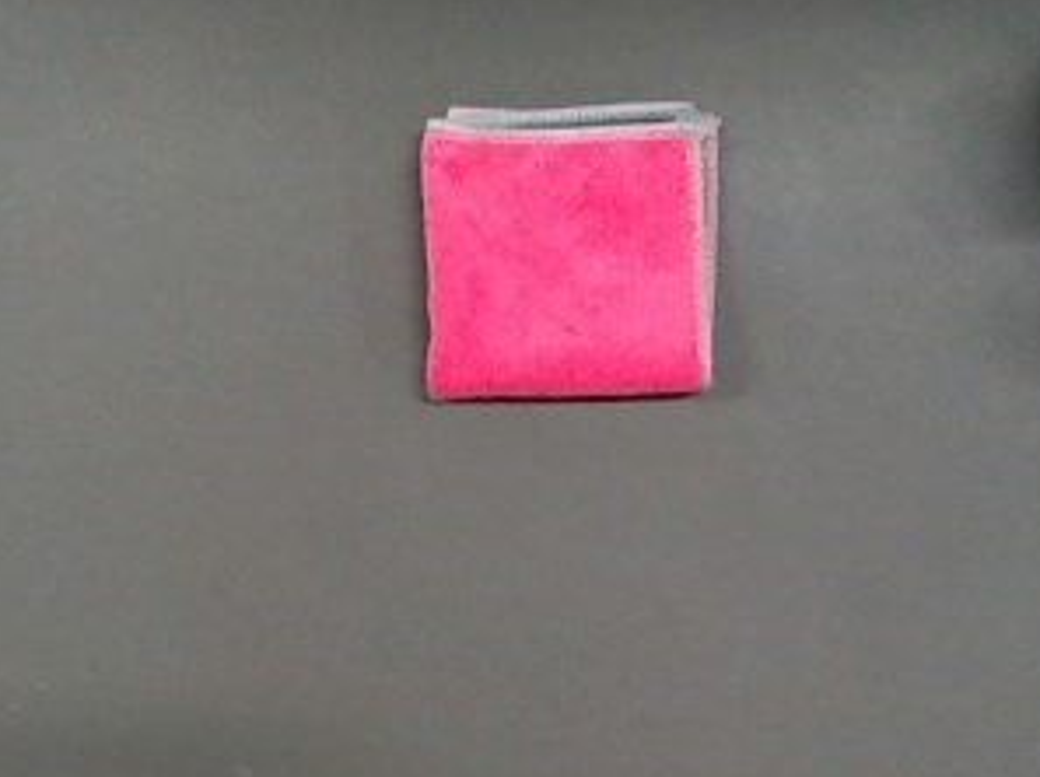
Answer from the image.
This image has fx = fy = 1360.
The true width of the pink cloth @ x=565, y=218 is 11.9 centimetres.
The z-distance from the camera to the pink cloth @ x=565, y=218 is 56.9 centimetres.
